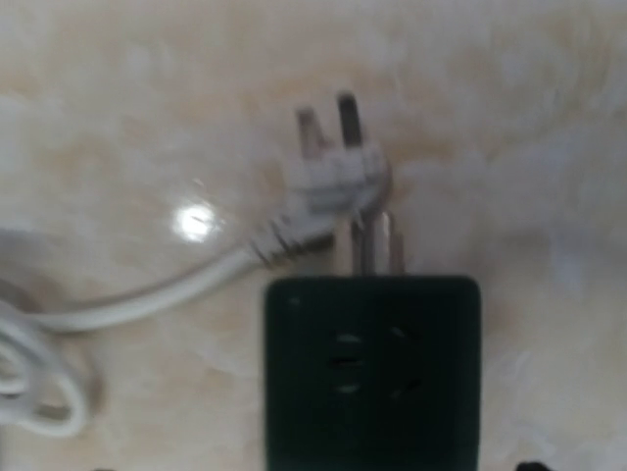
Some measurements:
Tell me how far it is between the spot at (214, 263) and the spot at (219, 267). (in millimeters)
3 mm
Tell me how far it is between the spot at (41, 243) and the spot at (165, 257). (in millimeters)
51 mm
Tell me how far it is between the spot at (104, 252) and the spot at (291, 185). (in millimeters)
77 mm
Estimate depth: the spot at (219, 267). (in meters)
0.178 m
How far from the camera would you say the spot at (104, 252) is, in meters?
0.179 m
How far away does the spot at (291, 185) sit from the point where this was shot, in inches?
6.2 in
